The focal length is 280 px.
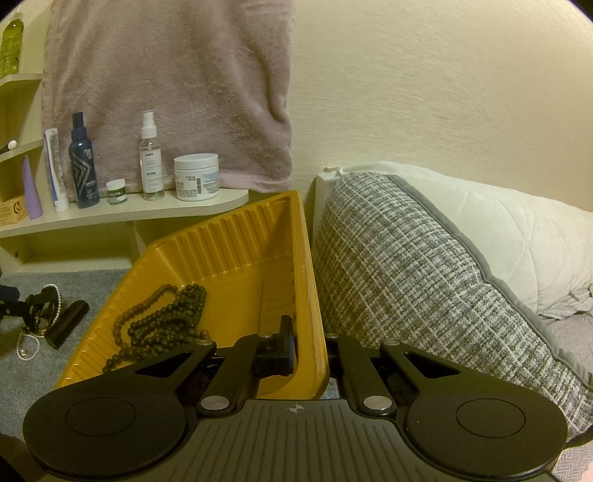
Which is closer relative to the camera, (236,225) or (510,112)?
(236,225)

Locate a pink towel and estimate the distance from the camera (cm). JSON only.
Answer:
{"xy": [167, 82], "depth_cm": 30.7}

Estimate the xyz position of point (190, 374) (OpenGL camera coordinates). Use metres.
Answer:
(-0.029, -0.032, -0.066)

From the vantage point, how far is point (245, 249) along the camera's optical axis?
330mm

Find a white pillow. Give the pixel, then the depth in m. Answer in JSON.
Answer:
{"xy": [519, 237], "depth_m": 0.371}

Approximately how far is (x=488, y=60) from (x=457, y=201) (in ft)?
1.320

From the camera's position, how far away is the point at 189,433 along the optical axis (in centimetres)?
4.5

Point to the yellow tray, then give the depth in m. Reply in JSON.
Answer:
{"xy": [308, 282], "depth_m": 0.135}

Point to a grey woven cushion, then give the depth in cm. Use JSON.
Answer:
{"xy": [419, 274], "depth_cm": 21.0}

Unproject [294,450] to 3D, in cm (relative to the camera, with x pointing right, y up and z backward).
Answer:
(-0.1, -3.6, -4.2)

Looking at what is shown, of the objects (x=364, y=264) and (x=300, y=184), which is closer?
(x=364, y=264)

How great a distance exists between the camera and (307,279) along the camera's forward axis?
13.7 cm

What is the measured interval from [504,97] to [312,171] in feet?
1.700

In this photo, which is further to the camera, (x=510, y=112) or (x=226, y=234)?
(x=510, y=112)

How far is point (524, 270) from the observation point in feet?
1.237

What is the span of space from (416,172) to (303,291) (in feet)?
1.101

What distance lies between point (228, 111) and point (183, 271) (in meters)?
0.233

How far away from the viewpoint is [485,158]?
1.675 feet

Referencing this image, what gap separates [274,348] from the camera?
9.2cm

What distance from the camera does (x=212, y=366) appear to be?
0.254ft

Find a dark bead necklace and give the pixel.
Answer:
(163, 319)

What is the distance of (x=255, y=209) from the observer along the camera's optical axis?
12.44 inches
